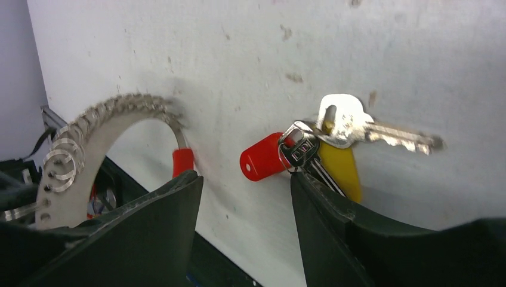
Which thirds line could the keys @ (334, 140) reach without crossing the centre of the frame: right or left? right
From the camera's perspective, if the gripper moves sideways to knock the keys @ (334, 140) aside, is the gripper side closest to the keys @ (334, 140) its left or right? right
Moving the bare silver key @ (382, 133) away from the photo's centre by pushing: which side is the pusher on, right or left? left
